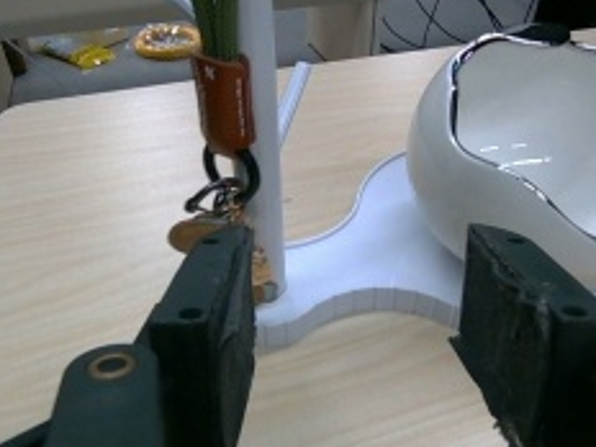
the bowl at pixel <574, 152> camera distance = 30cm
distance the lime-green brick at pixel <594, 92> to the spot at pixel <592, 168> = Not in view
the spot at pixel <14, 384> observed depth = 25cm
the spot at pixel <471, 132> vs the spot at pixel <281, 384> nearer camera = The spot at pixel <281, 384>
